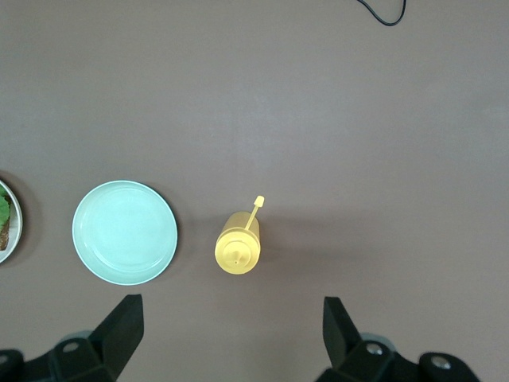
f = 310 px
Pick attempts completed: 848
In 3D, how far are the fingertips from the yellow squeeze bottle at 237,251? [cm]
Answer:
24.9 cm
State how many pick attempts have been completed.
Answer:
848 pick attempts have been completed.
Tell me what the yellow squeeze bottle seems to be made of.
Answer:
Plastic
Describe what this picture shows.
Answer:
A light blue plate and a yellow squeeze bottle sit on a plain grey surface, with a partly visible dish holding something green and brown at the left edge, a dark cable at the top and two black gripper fingers at the bottom.
